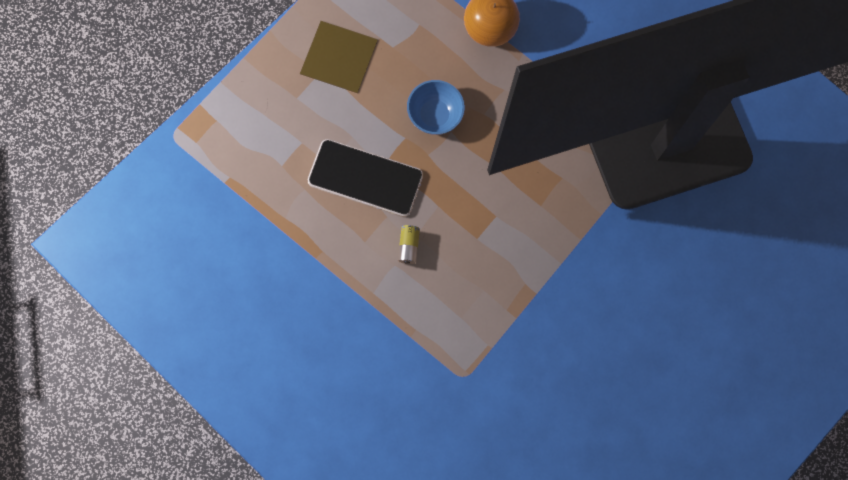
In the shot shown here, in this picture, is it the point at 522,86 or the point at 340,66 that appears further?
the point at 340,66

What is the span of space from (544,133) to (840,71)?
51.14 inches

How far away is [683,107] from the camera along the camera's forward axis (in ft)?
4.903

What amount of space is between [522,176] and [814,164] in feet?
1.401

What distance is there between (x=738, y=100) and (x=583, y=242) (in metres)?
0.322

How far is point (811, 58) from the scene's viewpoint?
1515mm

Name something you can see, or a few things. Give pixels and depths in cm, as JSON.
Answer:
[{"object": "bowl", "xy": [435, 107], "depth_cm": 167.4}, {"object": "battery", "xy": [408, 244], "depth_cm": 159.9}]

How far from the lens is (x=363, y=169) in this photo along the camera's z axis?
1.643 metres

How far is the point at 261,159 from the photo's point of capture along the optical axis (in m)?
1.650

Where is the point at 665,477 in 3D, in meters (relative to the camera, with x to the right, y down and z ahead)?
(0.326, 0.321, 1.558)

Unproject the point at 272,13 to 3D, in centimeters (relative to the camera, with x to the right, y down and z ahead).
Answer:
(-32.4, -48.4, 246.4)

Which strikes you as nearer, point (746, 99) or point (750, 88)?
point (750, 88)

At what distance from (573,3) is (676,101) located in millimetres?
307

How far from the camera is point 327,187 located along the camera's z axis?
5.362ft

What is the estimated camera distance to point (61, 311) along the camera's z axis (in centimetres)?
228.9

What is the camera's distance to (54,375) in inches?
88.89

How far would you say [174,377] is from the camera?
156.9cm

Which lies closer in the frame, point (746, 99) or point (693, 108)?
point (693, 108)
